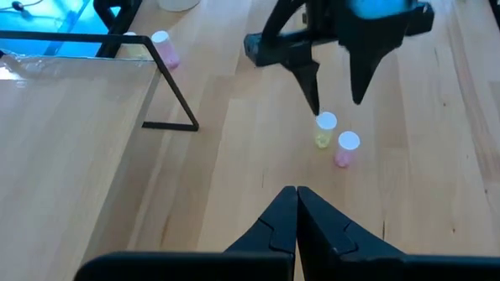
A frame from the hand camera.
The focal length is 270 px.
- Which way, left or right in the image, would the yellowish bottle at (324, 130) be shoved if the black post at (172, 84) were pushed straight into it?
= right
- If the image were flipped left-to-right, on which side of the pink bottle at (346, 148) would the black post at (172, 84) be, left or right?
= right
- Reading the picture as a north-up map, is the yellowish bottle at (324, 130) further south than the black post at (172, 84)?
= yes
